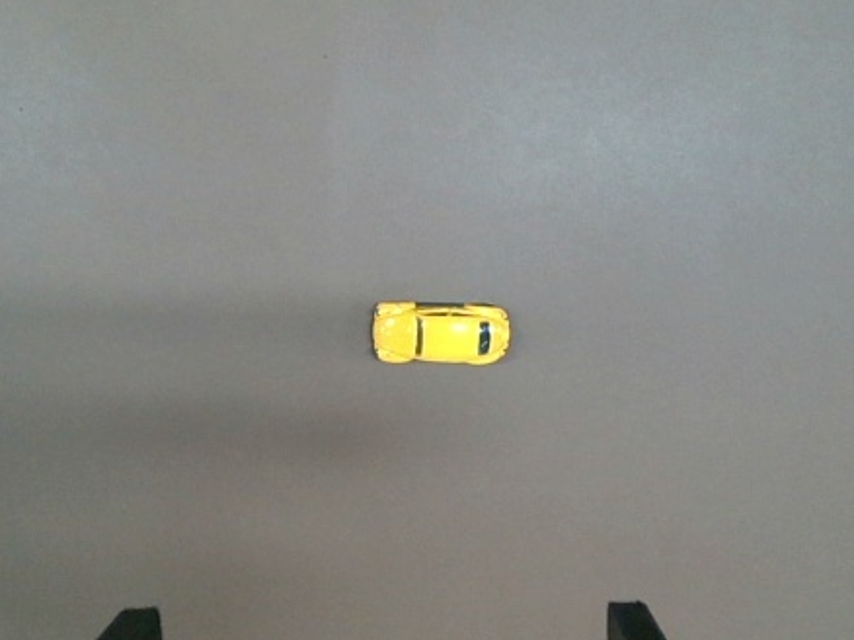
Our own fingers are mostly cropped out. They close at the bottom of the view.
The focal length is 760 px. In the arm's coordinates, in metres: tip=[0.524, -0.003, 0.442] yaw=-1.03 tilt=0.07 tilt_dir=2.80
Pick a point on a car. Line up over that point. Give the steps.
Car: at (441, 334)
Going straight down, the gripper lands at: (446, 333)
Gap right in the picture: about -0.004 m
Gap up in the picture: about 0.000 m
Picture right, in the arm's axes = (cos(yaw), sin(yaw)) = (cos(-1.03), sin(-1.03)) = (0.515, -0.857)
Picture up, in the arm's axes = (-sin(yaw), cos(yaw)) = (0.857, 0.515)
Move = gap right * picture right + gap up * picture up = -0.004 * (0.515, -0.857) + 0.000 * (0.857, 0.515) = (-0.002, 0.003) m
Goal = tip + move = (0.524, -0.003) + (-0.002, 0.003) = (0.522, 0.000) m
Length of the move = sqrt((-0.002)^2 + 0.003^2) = 0.004 m
Already lined up (within 0.02 m)? 0.004 < 0.02, so yes
